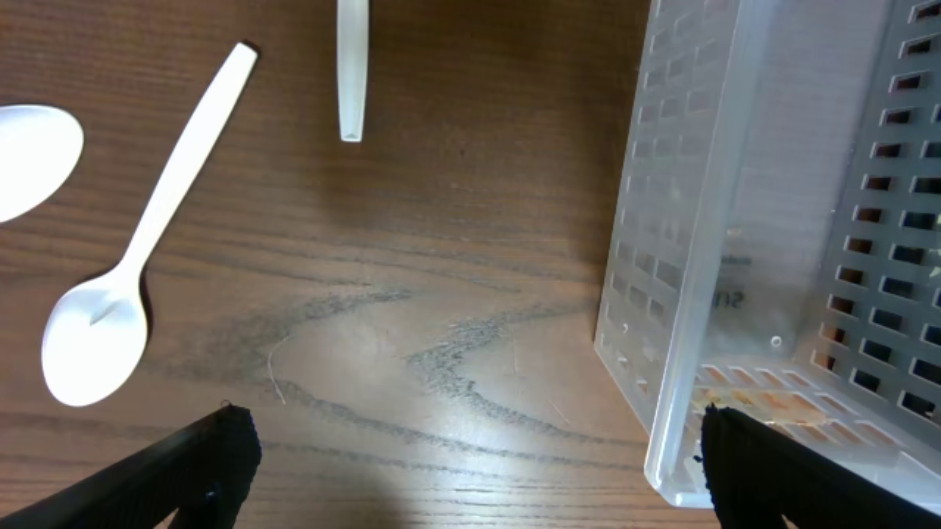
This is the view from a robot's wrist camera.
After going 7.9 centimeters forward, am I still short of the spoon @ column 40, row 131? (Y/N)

Y

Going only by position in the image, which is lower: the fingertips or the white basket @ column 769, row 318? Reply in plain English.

In the image, the fingertips appear lower than the white basket @ column 769, row 318.

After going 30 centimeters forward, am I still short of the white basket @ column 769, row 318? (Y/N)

N

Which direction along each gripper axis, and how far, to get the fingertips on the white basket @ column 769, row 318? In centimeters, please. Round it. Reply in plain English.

In the end effector's frame, the offset from the fingertips to the white basket @ column 769, row 318 is 14 centimeters right, 5 centimeters down and 12 centimeters forward.

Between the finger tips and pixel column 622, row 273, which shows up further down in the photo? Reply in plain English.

The finger tips are further down in the photo.

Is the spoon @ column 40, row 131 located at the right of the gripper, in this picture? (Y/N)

N

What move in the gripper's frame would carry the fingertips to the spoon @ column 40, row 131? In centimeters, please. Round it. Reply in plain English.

The hand-frame displacement from the fingertips to the spoon @ column 40, row 131 is 16 centimeters left, 4 centimeters up and 11 centimeters forward.

